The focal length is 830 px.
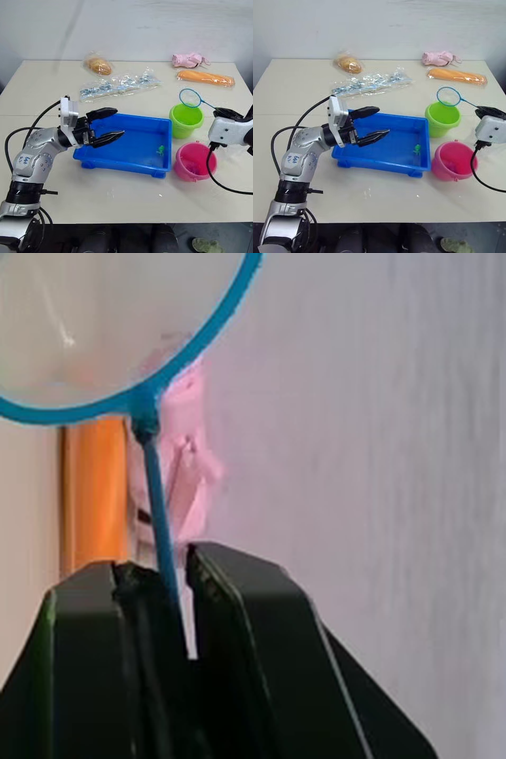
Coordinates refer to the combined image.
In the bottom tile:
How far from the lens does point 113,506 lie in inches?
20.75

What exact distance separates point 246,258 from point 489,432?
1.772 ft

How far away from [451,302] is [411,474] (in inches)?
5.11

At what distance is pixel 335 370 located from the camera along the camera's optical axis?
679 millimetres

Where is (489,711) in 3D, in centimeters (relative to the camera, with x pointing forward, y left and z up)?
(71.9, -19.4, -17.2)

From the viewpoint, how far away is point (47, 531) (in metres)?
0.495

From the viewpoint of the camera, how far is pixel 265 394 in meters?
0.691

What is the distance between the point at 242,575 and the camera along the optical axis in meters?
0.080

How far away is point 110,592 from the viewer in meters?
0.079

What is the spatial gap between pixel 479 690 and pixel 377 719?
688 millimetres

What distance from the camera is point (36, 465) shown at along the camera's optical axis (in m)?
0.482

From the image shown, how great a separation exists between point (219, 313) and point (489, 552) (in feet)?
1.888

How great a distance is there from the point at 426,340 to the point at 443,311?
0.077 feet

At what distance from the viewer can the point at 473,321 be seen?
0.654m

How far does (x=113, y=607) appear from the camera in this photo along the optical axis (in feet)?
0.246

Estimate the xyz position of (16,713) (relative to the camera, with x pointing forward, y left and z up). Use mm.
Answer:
(64, 19, -17)

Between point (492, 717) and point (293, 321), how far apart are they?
1.193ft

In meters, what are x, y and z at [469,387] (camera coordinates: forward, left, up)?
(0.666, -0.157, 0.087)
